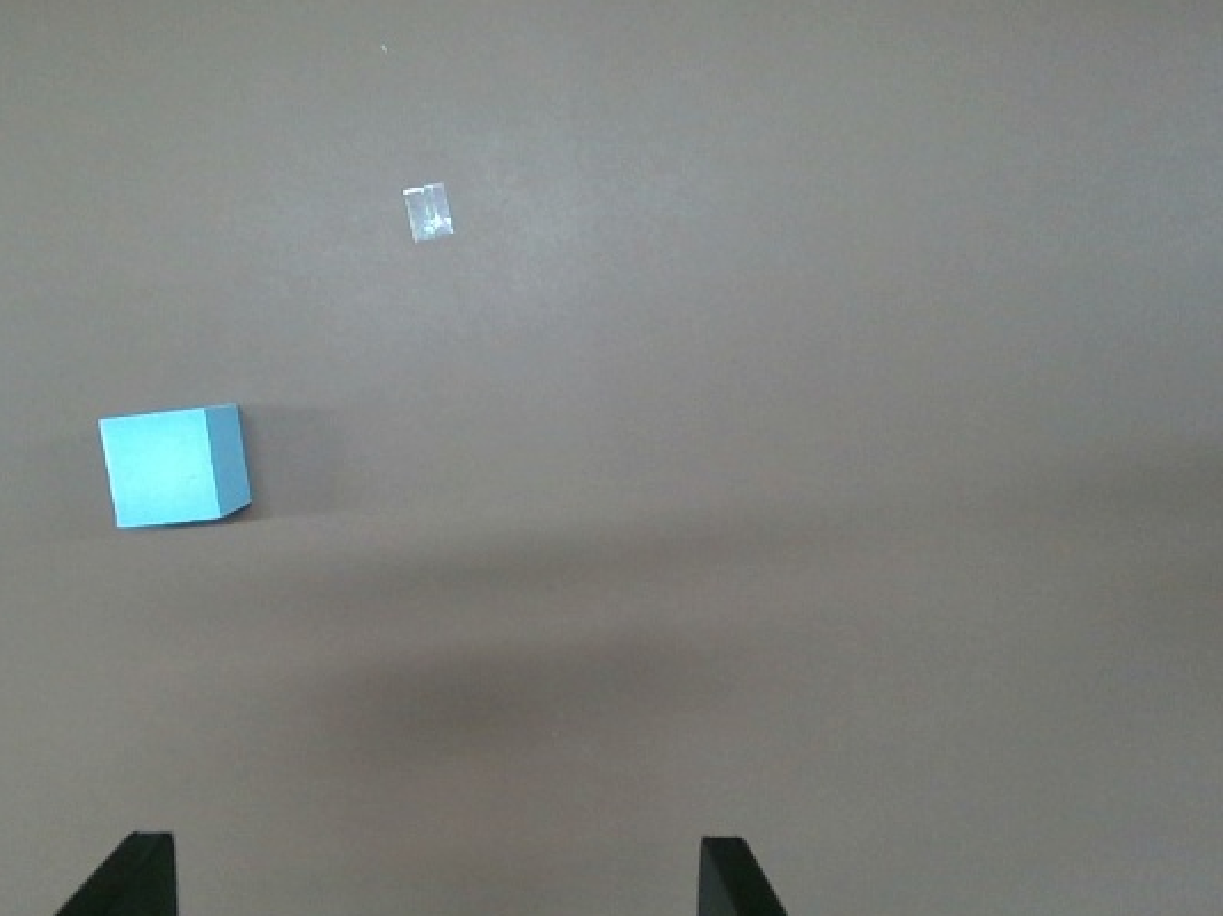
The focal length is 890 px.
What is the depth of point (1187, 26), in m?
0.485
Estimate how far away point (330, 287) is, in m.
0.517
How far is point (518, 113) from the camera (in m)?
0.498
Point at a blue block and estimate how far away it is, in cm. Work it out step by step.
Location: (177, 463)
Opposite edges: (108, 475), (244, 457)
Size in the image = sqrt((244 - 108)**2 + (475 - 457)**2) = 137 px
Real size ~ 7.5 cm
Distance = focal length * real size / size in the image = 890 * 7.5 / 137 = 48.7 cm
